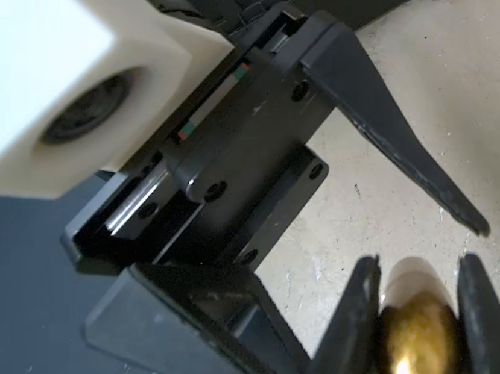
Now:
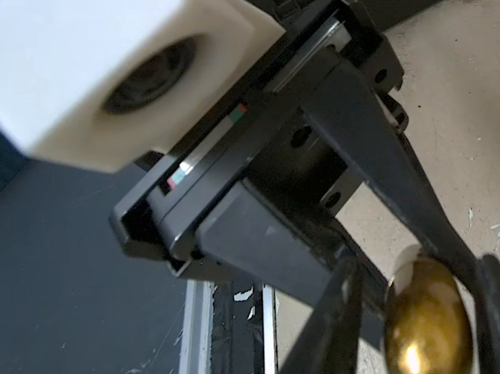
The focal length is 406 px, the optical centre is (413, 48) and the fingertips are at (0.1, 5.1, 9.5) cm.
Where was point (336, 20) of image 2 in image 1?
[285, 34]
